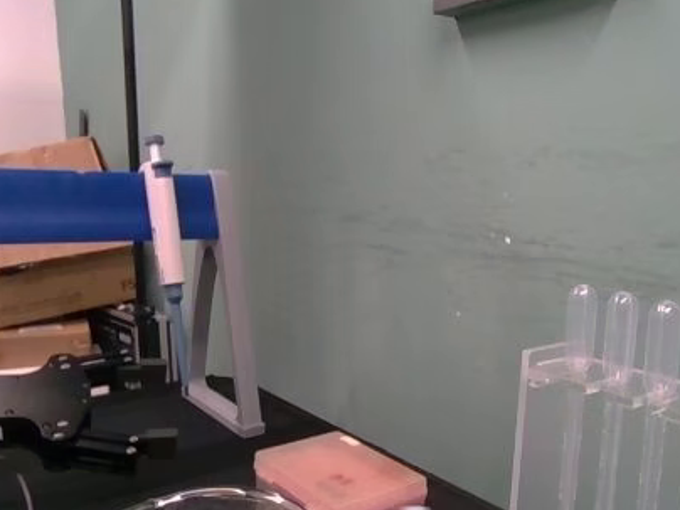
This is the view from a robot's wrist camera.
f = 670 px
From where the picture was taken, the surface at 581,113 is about 767mm away.
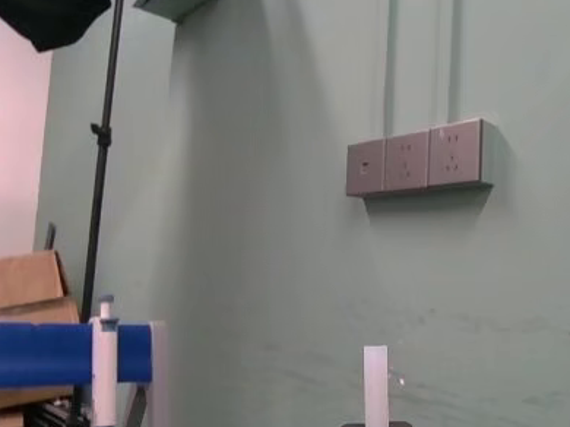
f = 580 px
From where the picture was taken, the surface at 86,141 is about 2273mm away.
